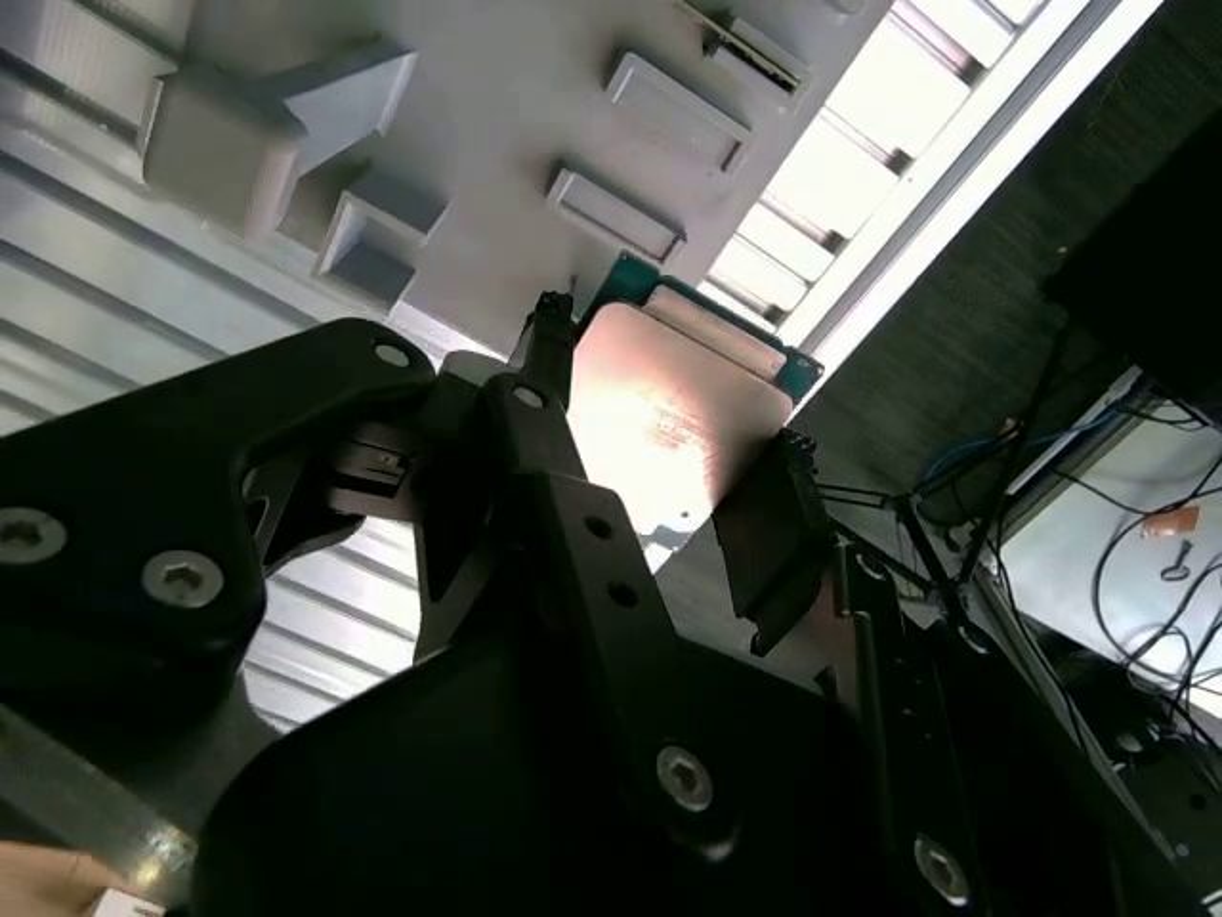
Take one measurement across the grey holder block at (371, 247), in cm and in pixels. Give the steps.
Physical size ~ 4.7 cm
Endpoints: (351, 289), (402, 184)
Apparent size = sqrt((402 - 351)**2 + (289 - 184)**2) = 117 px
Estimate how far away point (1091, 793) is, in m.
0.089
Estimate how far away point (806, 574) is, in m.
0.126
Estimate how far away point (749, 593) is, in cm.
13.5
